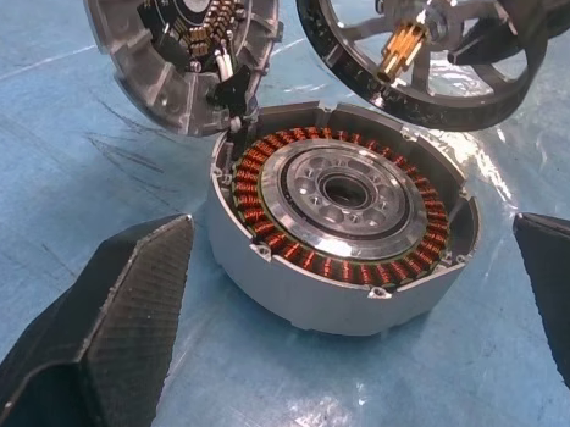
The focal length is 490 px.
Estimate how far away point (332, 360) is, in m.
0.149
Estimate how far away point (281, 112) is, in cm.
17.6
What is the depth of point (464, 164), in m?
0.242
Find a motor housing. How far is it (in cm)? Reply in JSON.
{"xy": [316, 297], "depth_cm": 12.8}
